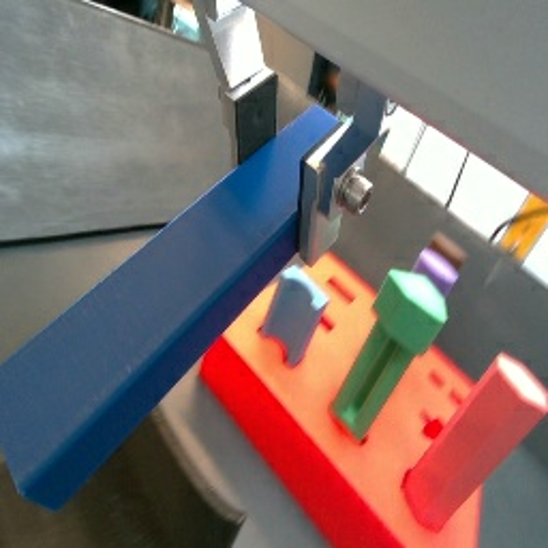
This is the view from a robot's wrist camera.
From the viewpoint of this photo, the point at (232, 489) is 25.2 cm away.
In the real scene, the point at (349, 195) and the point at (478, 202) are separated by 160.7 cm, point to point.
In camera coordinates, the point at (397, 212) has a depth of 52.9 cm.
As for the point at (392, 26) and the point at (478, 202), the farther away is the point at (478, 202).
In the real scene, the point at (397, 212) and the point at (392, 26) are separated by 50.4 cm, point to point.
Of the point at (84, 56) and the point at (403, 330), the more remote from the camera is the point at (84, 56).
